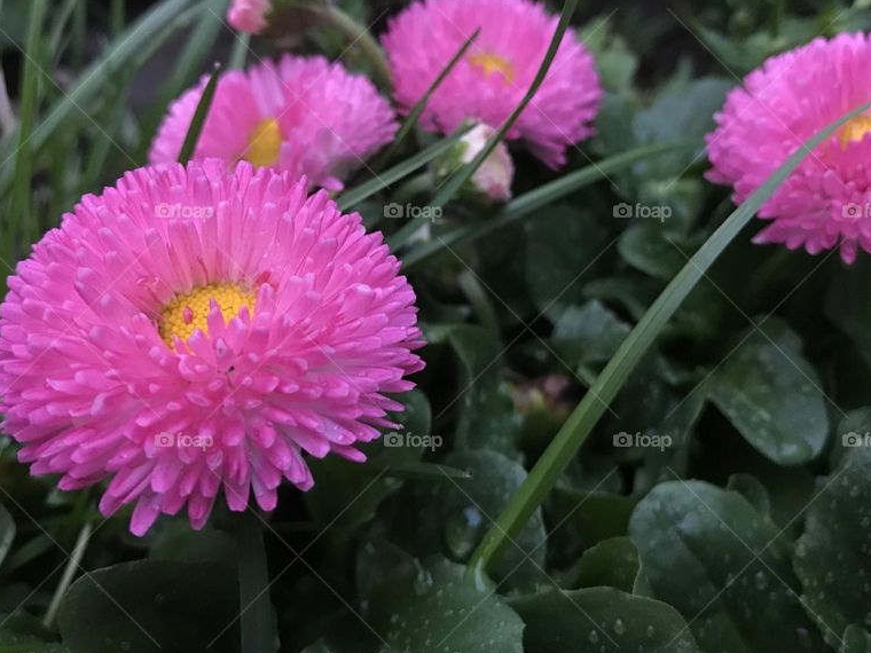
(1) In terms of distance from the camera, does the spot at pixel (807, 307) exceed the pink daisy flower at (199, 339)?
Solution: yep
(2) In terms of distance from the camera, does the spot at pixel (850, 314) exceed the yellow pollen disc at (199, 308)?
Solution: yep
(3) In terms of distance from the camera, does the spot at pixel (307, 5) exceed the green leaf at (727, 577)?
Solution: yep
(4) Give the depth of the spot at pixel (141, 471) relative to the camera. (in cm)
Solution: Approximately 12.7 cm.
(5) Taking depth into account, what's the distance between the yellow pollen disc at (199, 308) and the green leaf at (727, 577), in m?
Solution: About 0.067 m.
